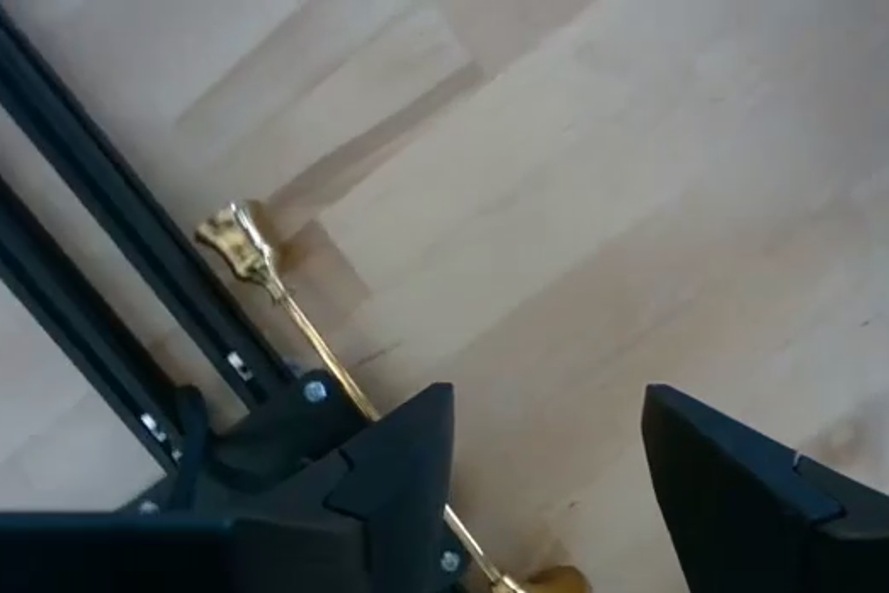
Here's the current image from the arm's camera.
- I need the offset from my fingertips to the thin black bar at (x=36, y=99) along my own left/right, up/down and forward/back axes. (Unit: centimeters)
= left by 22.3, up by 6.2 and forward by 17.2
